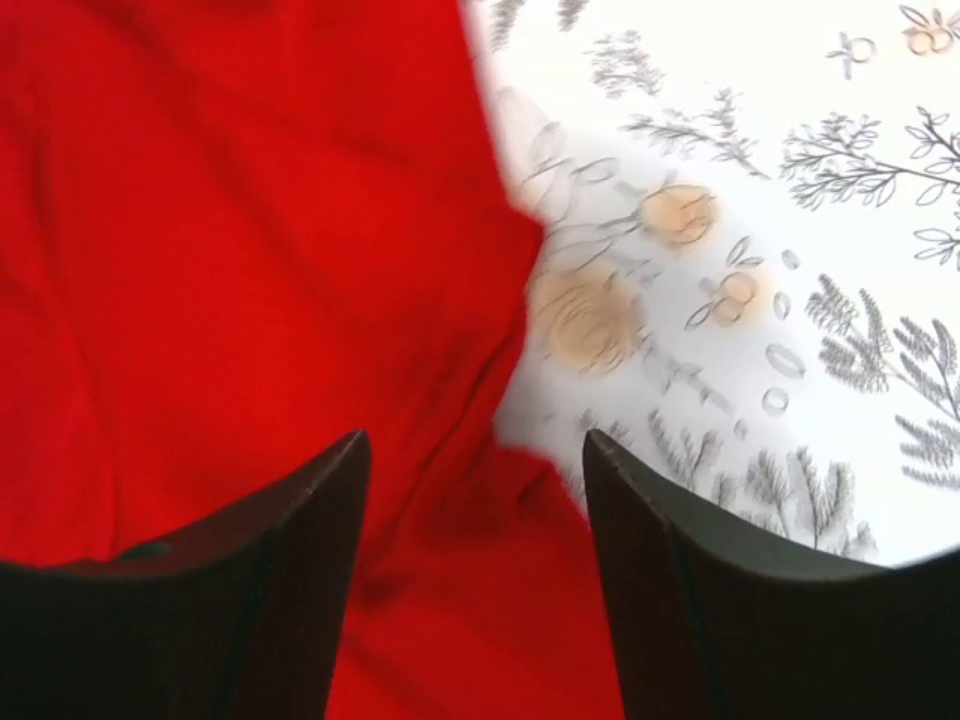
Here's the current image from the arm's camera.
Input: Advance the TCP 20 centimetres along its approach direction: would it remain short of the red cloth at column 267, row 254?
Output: no
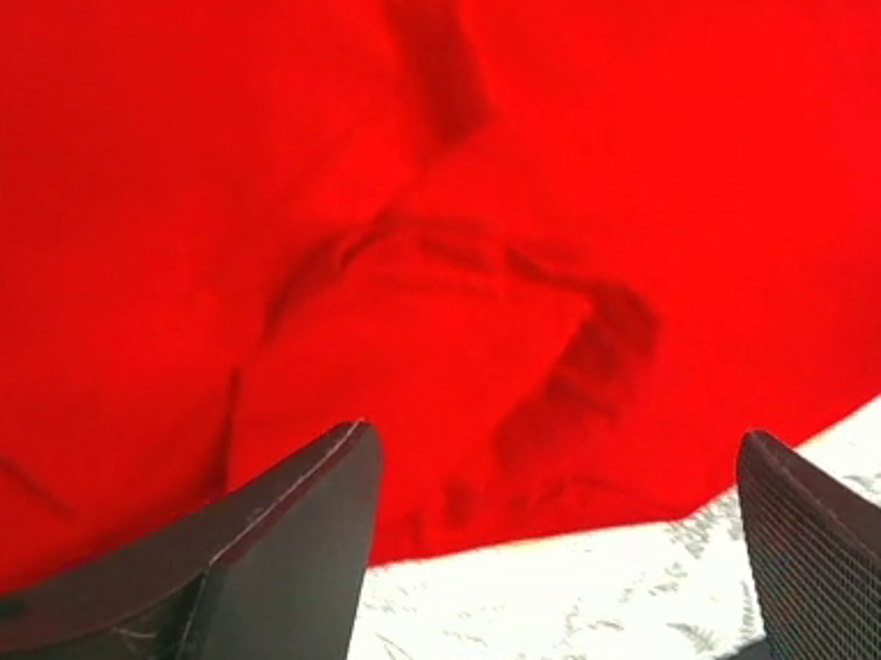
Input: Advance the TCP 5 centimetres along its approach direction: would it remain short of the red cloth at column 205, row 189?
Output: yes
